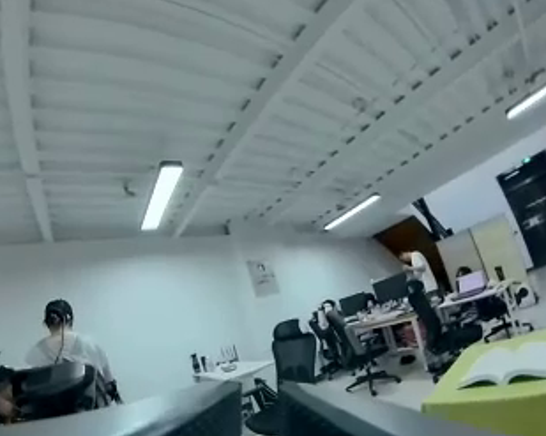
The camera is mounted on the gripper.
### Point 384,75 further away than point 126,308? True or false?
false

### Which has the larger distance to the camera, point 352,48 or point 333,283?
point 333,283

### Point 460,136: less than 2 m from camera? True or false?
false

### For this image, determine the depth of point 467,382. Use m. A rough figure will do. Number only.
0.7

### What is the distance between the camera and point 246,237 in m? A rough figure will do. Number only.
4.5

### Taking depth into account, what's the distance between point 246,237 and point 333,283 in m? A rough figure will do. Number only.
2.0

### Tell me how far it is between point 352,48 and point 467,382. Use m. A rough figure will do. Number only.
2.3

